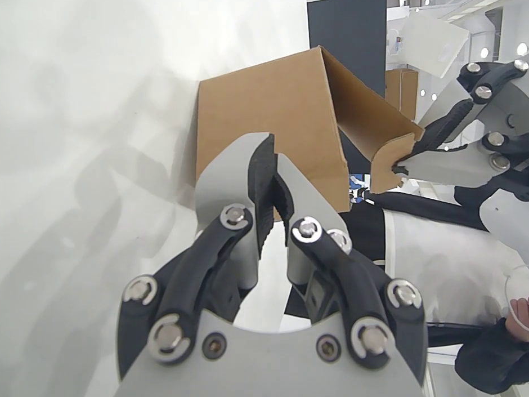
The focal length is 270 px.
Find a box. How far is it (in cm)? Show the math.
Position in the image: (299, 98)
Opposite edges: (198, 97), (411, 148)
Span in the image = √((411 − 198)² + (148 − 97)²) = 219 px
True span ≈ 13.0 cm
Distance = focal length × true span ÷ span in the image = 270 × 13.0 ÷ 219 = 16.0 cm
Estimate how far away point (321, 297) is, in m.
0.079
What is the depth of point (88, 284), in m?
0.101
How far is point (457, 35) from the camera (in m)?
1.043
